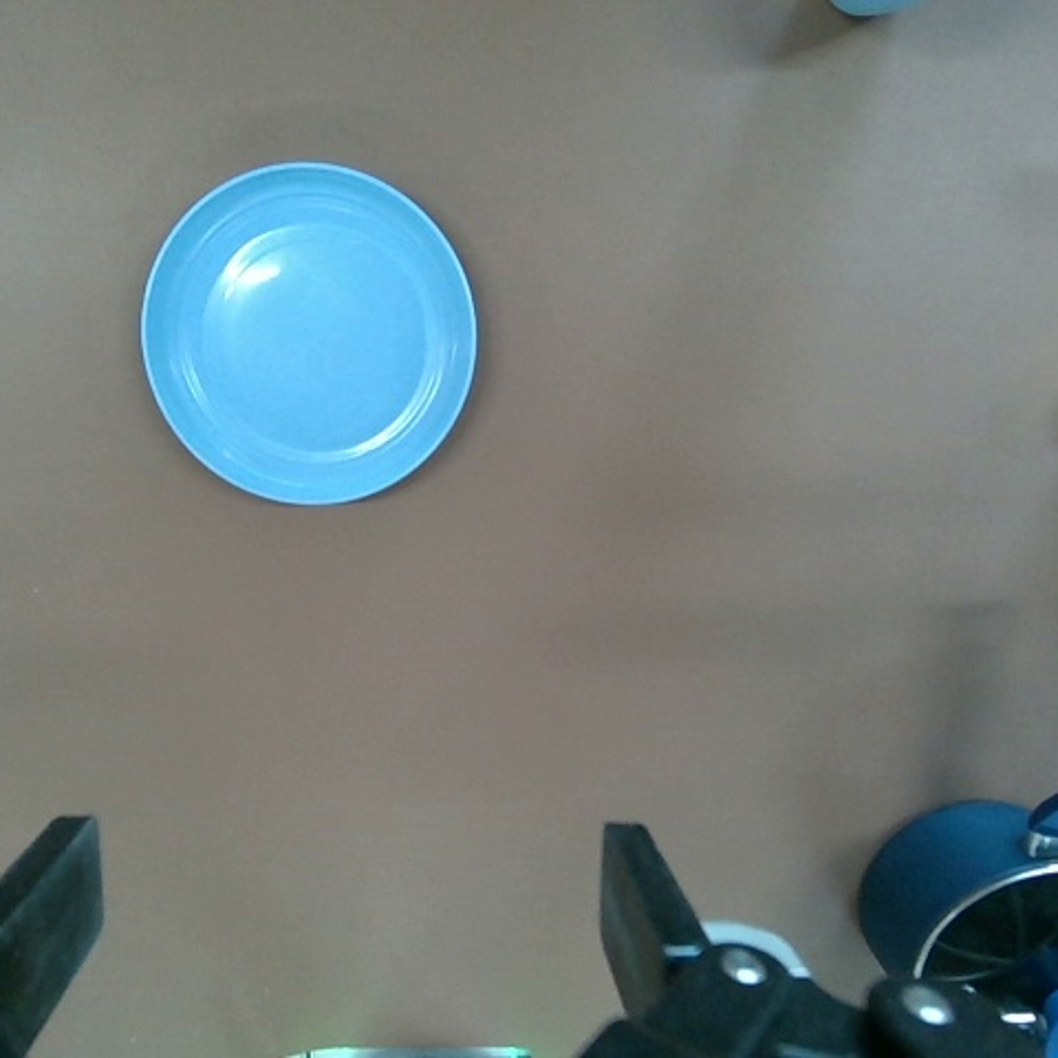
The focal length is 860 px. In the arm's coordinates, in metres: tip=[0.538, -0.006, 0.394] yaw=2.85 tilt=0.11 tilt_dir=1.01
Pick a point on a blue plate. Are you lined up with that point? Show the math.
Blue plate: at (309, 331)
Where the gripper would land: (410, 489)
Offset right in the picture ≈ -0.060 m
Offset up in the picture ≈ 0.099 m
Picture right, in the arm's axes = (cos(yaw), sin(yaw)) = (cos(2.85), sin(2.85)) = (-0.958, 0.287)
Picture up, in the arm's axes = (-sin(yaw), cos(yaw)) = (-0.287, -0.958)
Move = offset right * picture right + offset up * picture up = -0.060 * (-0.958, 0.287) + 0.099 * (-0.287, -0.958) = (0.029, -0.112) m
New position = tip + move = (0.538, -0.006) + (0.029, -0.112) = (0.567, -0.118) m
Distance to move = sqrt(0.029^2 + (-0.112)^2) = 0.116 m
Lined up (within 0.02 m)? 0.116 >= 0.02, so no
